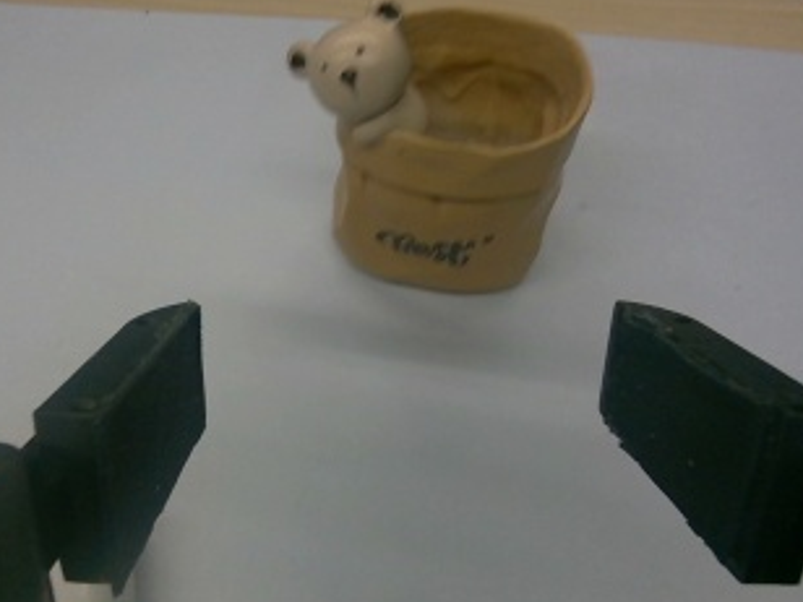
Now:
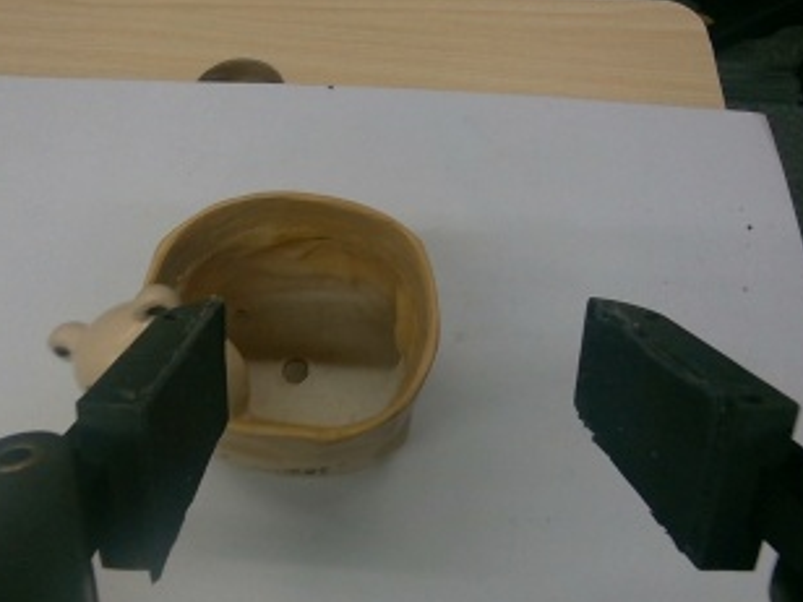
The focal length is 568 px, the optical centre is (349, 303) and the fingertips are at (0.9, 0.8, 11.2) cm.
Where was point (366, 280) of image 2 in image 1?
[507, 130]
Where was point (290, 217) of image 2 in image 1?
[462, 35]
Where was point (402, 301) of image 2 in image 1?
[550, 116]
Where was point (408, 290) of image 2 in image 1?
[559, 102]
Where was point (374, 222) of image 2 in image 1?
[535, 33]
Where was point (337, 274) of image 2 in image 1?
[482, 125]
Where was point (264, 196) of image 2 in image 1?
[446, 10]
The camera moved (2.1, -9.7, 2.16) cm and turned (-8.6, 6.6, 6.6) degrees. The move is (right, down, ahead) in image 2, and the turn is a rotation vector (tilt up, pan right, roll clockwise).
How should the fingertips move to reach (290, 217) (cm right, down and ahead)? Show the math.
Same point in image 1: (462, 35)
Lens distortion: small
Without the rotation = (462, 35) rotated by (8.6, -6.6, -6.6) degrees = (363, -82)
Parallax in y = -82 - 217 = -299 px
Pixels from centre = -82 - 303 = -385 px
Depth = (focal length * move down - pixels from centre * move ahead) / parallax = (568 * (-9.7) - (-385) * 2.16) / (-299) = (-5509.6 - (-831.6)) / (-299) = -4678 / (-299) = 15.6 cm
Right of the camera = (x - centre x) * depth / focal length = (290 - 349) * 15.6 / 568 = -1.6 cm
Down from the camera = (y - centre y) * depth / focal length = (217 - 303) * 15.6 / 568 = -2.4 cm
From the fingertips = (right, down, depth) - fingertips = (-1.6, -2.4, 15.6) - (0.9, 0.8, 11.2) = (-2.5, -3.2, 4.4) cm
Is that point where the fingertips would close? no
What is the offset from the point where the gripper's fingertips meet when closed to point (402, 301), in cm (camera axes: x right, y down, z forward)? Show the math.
Same point in image 1: (550, 116)
Lens distortion: small
Without the rotation = (550, 116) rotated by (8.6, -6.6, -6.6) degrees = (461, 4)
Parallax in y = 4 - 301 = -297 px
Pixels from centre = 4 - 303 = -299 px
Depth = (focal length * move down - pixels from centre * move ahead) / parallax = (568 * (-9.7) - (-299) * 2.16) / (-297) = (-5509.6 - (-645.84)) / (-297) = -4863.76 / (-297) = 16.4 cm
Right of the camera = (x - centre x) * depth / focal length = (402 - 349) * 16.4 / 568 = 1.5 cm
Down from the camera = (y - centre y) * depth / focal length = (301 - 303) * 16.4 / 568 = -0.1 cm
From the fingertips = (right, down, depth) - fingertips = (1.5, -0.1, 16.4) - (0.9, 0.8, 11.2) = (0.6, -0.9, 5.2) cm
Is that point where the fingertips would close? no
